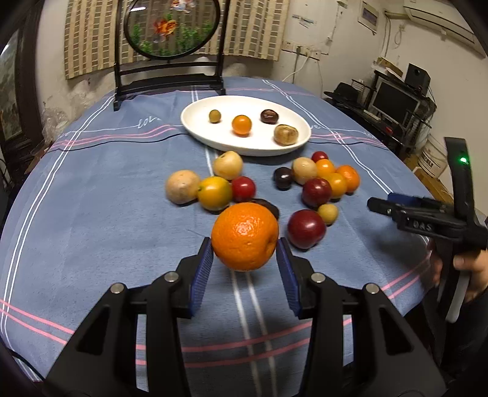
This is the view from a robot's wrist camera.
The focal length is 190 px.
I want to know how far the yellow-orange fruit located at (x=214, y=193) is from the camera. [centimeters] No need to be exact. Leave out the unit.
19
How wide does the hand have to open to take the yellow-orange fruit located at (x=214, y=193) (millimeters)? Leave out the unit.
39
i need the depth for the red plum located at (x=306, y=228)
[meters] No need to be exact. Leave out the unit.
0.17
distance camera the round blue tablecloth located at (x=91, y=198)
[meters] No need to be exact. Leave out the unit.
0.19
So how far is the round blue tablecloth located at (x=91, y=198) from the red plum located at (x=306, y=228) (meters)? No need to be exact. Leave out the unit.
0.27
